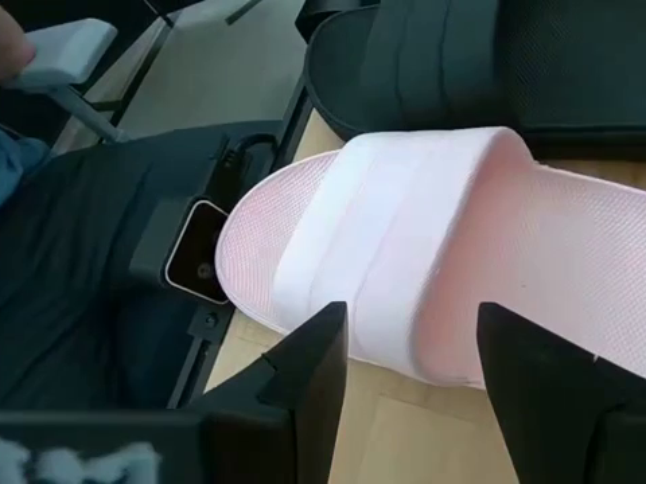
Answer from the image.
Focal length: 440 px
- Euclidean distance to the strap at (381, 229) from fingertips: 2.2 inches
